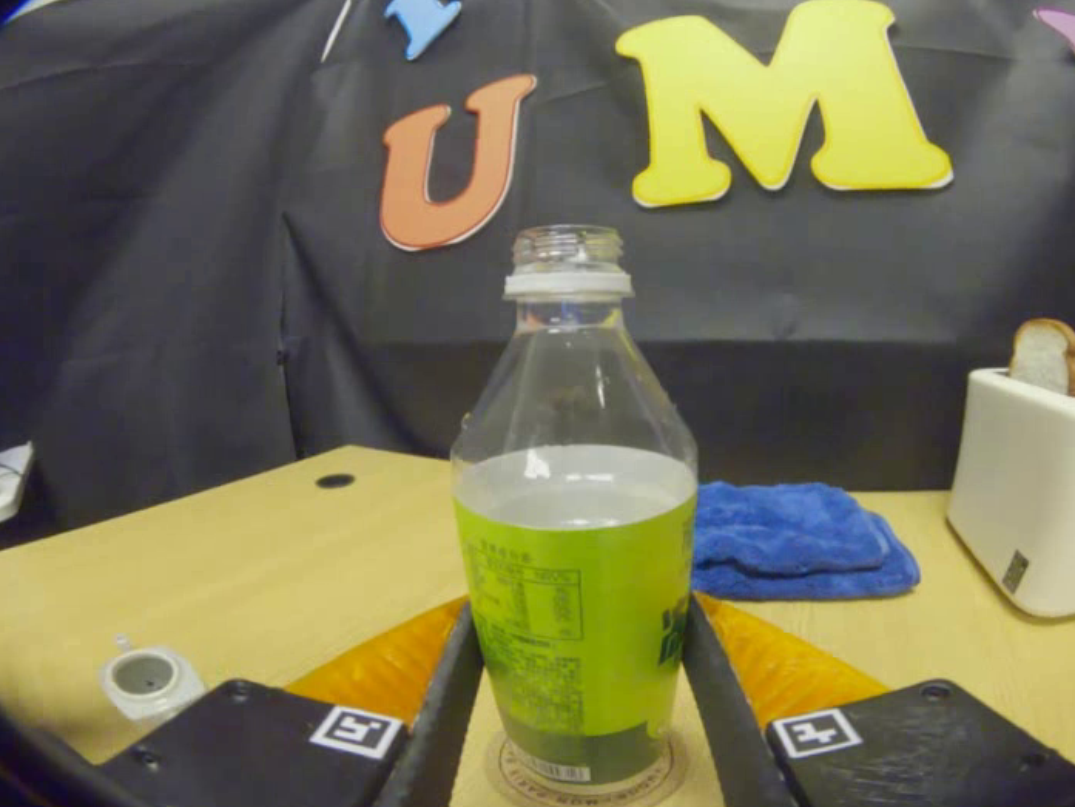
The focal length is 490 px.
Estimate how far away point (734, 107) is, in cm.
46.9
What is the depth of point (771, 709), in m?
0.073
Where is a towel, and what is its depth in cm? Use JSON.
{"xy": [795, 545], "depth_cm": 32.0}
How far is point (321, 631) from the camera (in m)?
0.272
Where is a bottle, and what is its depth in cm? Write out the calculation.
Pixel: (576, 448)
Edges: (455, 505), (694, 505)
Size in the image = 694 − 455 = 239 px
Actual size ≈ 5.5 cm
Depth = focal length × actual size ÷ size in the image = 490 × 5.5 ÷ 239 = 11.3 cm
